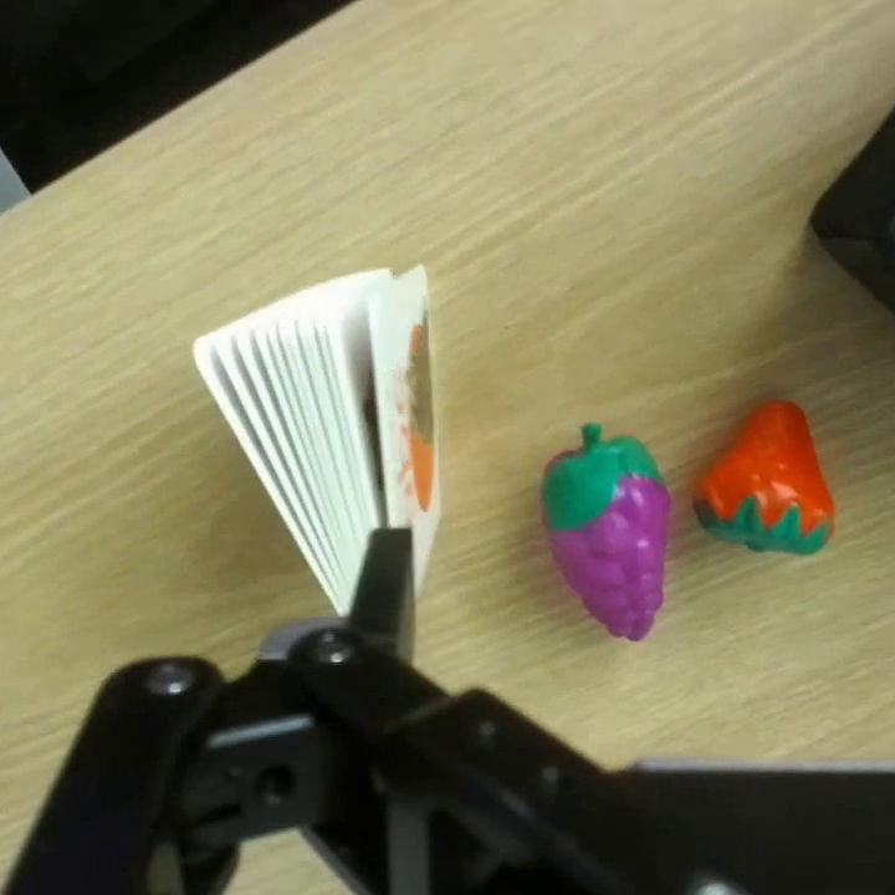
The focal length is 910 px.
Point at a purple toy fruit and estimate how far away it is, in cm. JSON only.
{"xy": [604, 495], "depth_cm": 29.0}
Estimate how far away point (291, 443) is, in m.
0.229
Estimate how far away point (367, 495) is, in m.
0.232
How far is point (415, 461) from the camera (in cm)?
27.5
